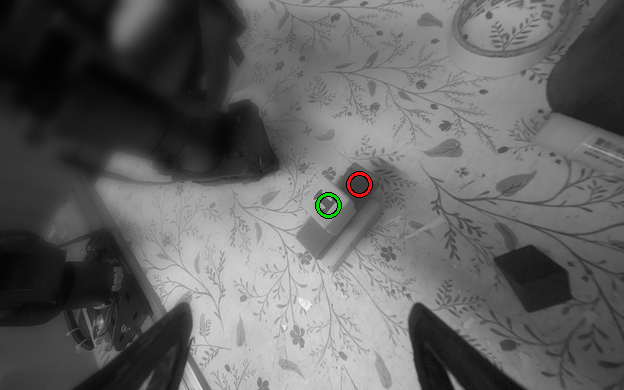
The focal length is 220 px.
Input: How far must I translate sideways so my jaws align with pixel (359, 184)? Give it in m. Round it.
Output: right: 0.06m
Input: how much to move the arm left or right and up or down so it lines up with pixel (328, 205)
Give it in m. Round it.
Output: right: 0.02m, up: 0.00m
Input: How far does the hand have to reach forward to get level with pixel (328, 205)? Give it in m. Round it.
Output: 0.08m
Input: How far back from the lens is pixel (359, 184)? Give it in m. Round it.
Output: 0.20m
